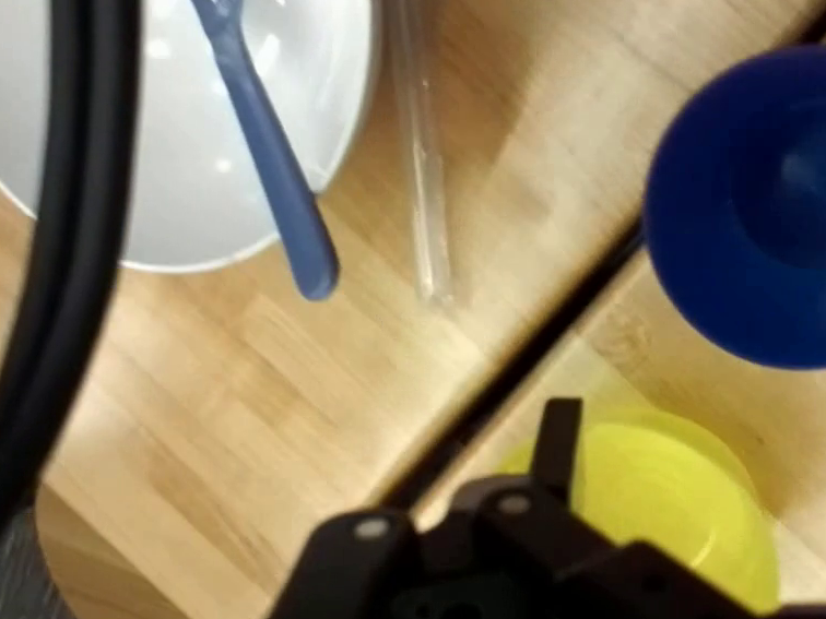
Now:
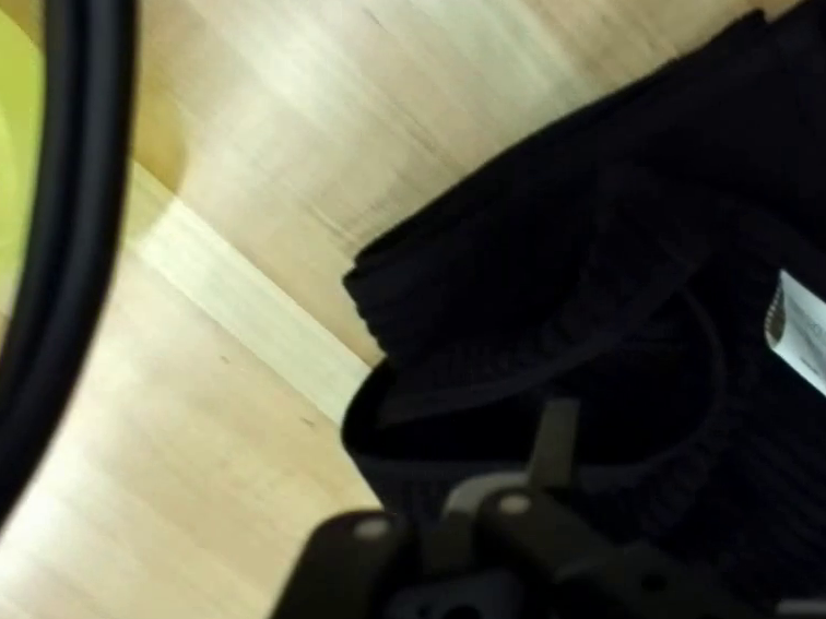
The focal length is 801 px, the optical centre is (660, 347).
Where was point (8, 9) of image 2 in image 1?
[722, 435]
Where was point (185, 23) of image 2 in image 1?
out of view
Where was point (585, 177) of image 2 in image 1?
out of view
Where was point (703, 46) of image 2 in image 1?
out of view
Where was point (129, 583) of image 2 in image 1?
out of view
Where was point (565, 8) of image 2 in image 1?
out of view
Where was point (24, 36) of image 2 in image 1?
[734, 455]
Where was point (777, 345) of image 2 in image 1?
out of view
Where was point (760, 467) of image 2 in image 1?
out of view
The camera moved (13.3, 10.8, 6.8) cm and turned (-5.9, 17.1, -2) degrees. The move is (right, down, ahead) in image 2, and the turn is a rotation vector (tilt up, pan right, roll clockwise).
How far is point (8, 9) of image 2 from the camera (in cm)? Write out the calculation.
Match in image 1: (722, 435)
Lens distortion: small
Corrected for the turn = (722, 435) rotated by (5.9, -17.1, 2) degrees = (478, 350)
Shift in x = 478 - 8 = 470 px
Pixels from centre = 478 - 660 = -182 px
Depth = (focal length * move right - pixels from centre * move ahead) / shift = (801 * 13.3 - (-182) * 6.8) / 470 = (10653.3 - (-1237.6)) / 470 = 11890.9 / 470 = 25.3 cm
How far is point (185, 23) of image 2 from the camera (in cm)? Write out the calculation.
Match in image 1: out of view, so can't triangulate
Depth by eye ~ 25.6 cm
